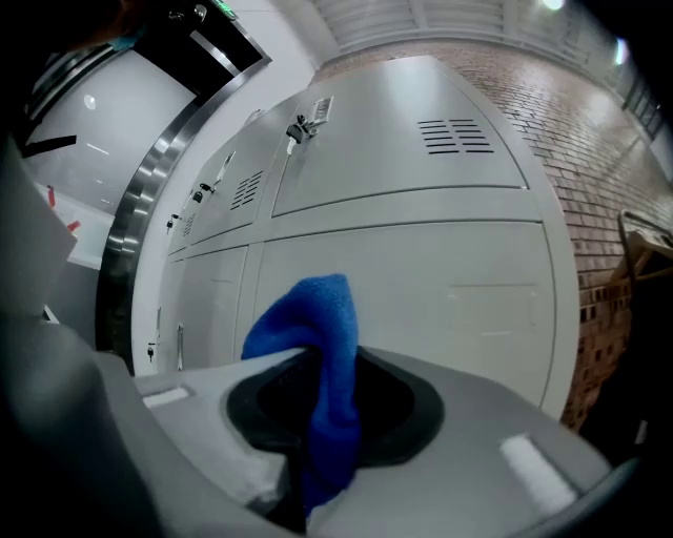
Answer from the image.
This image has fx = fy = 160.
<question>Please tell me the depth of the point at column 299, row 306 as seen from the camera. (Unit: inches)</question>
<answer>4.2 inches</answer>
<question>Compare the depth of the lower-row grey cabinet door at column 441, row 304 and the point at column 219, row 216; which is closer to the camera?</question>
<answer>the lower-row grey cabinet door at column 441, row 304</answer>
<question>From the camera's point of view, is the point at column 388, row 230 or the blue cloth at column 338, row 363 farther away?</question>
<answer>the point at column 388, row 230</answer>
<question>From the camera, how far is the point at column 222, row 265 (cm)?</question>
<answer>20.6 centimeters</answer>
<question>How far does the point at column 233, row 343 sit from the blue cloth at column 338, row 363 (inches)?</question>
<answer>5.9 inches</answer>
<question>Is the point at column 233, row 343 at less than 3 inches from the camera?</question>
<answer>no</answer>
